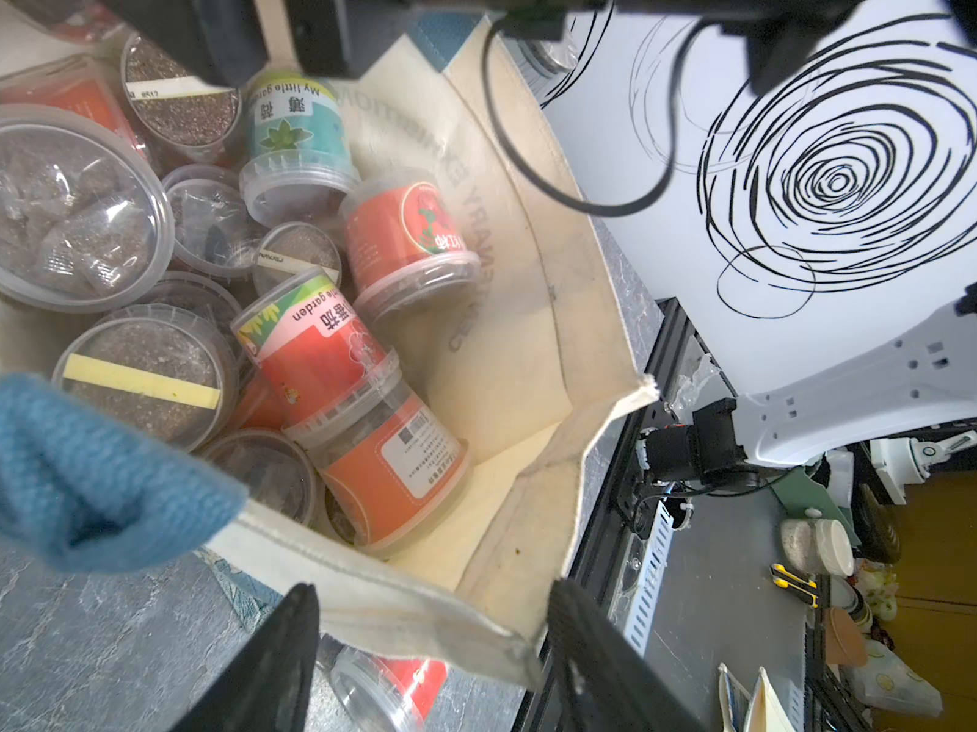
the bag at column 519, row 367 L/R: right
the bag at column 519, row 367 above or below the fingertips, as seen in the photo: above
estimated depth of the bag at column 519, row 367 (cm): 23
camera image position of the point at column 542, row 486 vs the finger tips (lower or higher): higher
